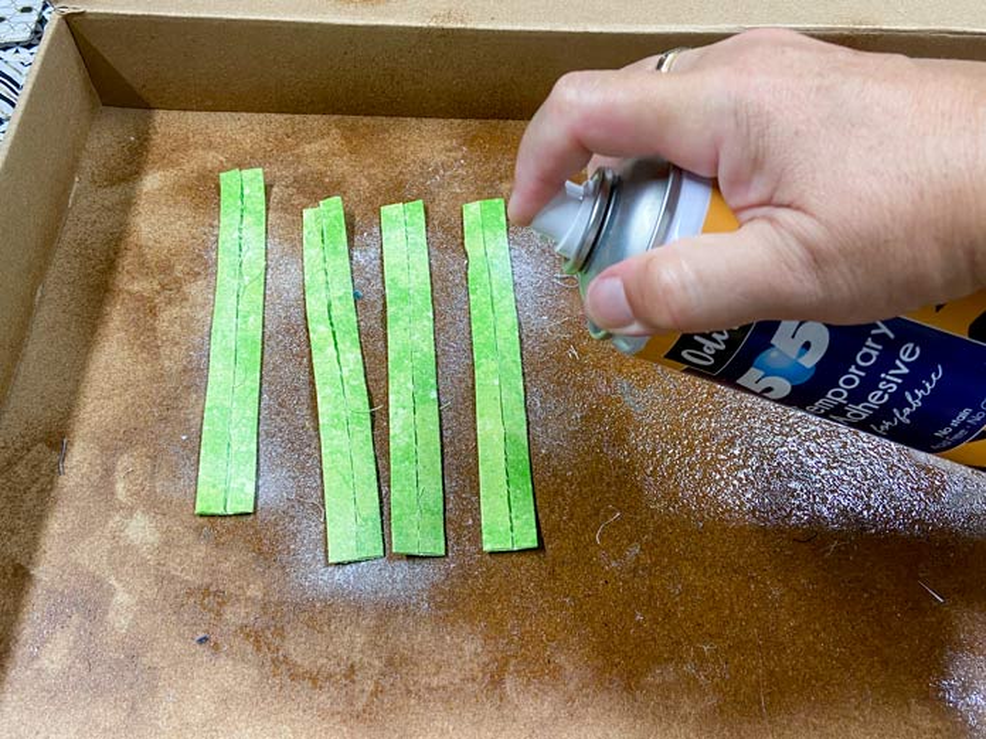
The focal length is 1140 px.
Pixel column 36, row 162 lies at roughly 16.1in from the camera.
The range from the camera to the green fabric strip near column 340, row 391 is 15.7in.
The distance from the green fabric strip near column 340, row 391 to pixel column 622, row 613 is 4.8in.
